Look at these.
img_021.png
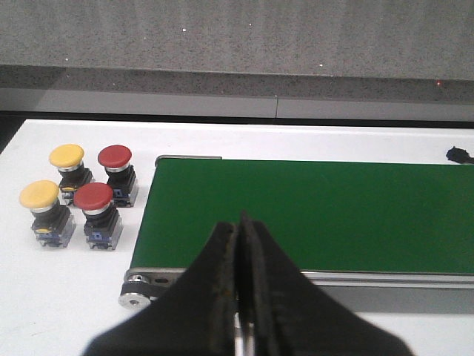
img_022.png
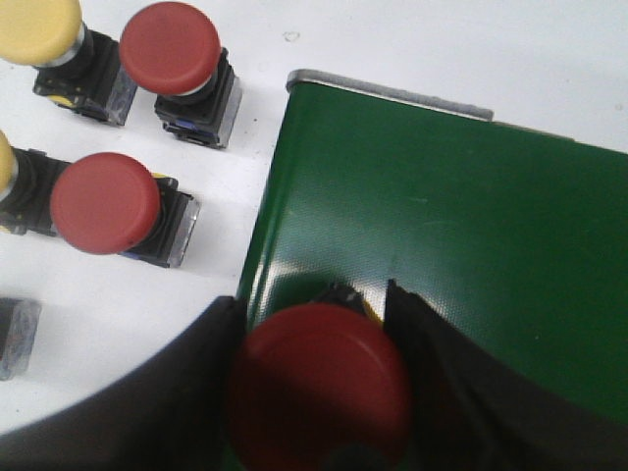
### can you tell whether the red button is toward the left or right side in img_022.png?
left

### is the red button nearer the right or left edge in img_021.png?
left

